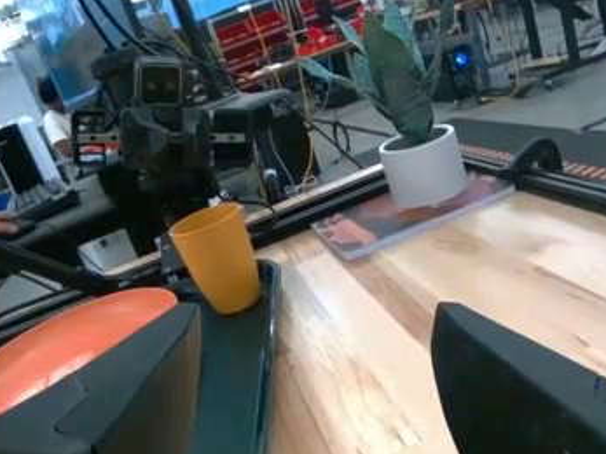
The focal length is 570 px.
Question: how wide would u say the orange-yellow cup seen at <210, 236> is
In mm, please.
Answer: roughly 69 mm

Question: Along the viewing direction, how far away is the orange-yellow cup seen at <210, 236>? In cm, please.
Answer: Around 57.4 cm.

